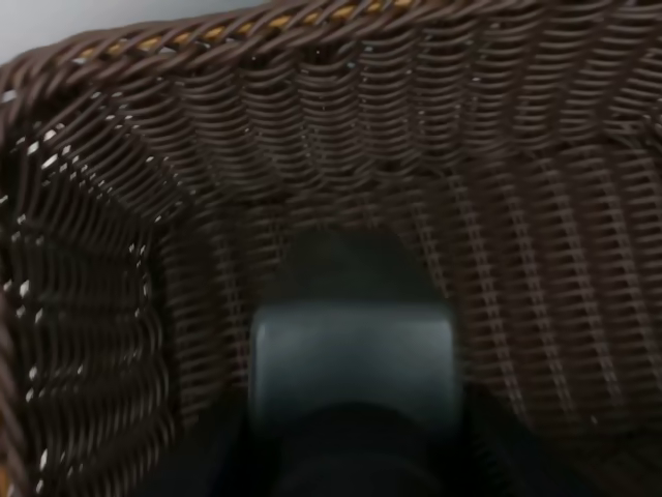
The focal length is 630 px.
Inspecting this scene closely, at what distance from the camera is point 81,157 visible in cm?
22.9

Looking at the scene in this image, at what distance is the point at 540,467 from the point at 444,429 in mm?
24

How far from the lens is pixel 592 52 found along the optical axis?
0.240 meters

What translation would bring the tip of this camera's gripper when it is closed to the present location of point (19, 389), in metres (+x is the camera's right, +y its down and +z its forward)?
(-0.096, 0.010, 0.061)

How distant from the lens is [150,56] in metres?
0.207

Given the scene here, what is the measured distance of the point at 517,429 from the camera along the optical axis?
0.324ft

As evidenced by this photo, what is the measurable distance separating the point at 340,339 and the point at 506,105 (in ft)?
0.602

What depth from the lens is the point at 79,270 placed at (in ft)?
0.747

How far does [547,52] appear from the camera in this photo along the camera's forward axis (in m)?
0.236

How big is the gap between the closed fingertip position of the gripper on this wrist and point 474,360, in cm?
16.2

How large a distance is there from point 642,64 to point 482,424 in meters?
0.205

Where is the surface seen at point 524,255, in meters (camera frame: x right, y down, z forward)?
(0.084, 0.001, 0.280)

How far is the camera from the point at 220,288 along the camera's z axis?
0.281 metres

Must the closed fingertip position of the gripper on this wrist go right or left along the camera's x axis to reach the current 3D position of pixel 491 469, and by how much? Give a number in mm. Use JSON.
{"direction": "right", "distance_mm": 21}

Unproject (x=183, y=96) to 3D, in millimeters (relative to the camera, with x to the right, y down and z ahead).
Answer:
(-54, -55, 224)

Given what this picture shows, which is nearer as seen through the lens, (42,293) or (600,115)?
(42,293)

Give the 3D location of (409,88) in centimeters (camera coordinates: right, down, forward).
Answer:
(2.8, -6.3, 24.3)

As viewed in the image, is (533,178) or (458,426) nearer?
(458,426)

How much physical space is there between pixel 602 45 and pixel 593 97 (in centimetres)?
3.1

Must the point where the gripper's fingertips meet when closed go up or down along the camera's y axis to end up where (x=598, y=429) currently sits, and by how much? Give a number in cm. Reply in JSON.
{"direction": "down", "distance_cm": 4.5}

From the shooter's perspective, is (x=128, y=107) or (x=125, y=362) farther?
(x=125, y=362)

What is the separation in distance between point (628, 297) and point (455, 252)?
77mm

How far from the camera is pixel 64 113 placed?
21.4cm

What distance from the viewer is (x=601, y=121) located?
278 mm

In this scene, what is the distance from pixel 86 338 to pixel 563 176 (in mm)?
210

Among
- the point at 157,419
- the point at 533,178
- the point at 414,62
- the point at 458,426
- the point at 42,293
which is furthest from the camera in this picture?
the point at 533,178

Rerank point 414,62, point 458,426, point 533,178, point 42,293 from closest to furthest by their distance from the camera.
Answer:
point 458,426, point 42,293, point 414,62, point 533,178
